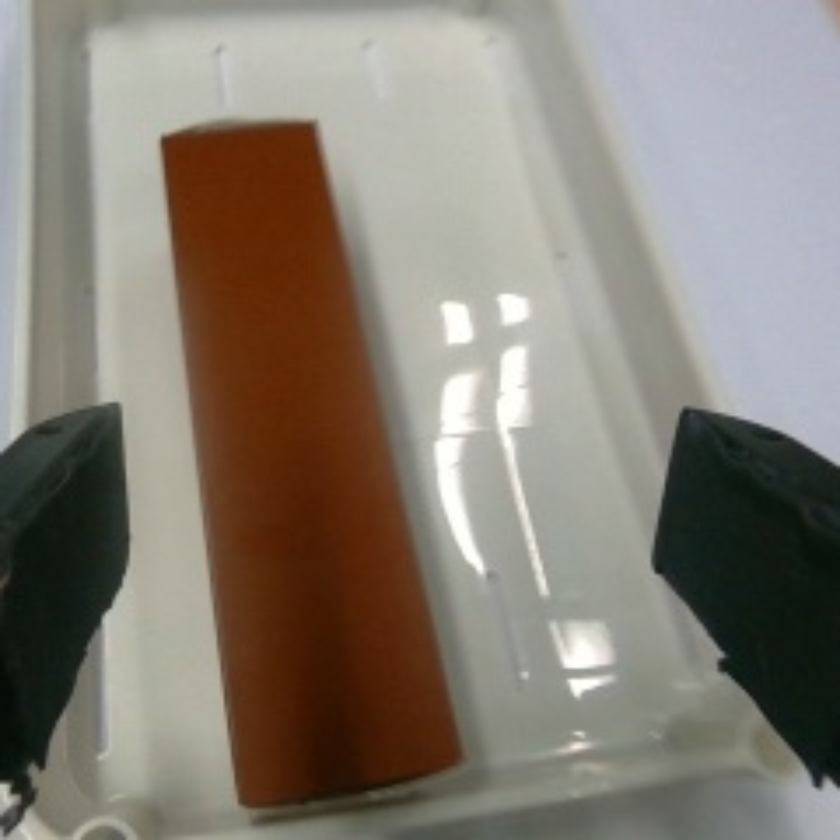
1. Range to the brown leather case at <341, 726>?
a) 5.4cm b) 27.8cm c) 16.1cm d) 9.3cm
c
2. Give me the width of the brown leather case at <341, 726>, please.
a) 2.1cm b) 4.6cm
b
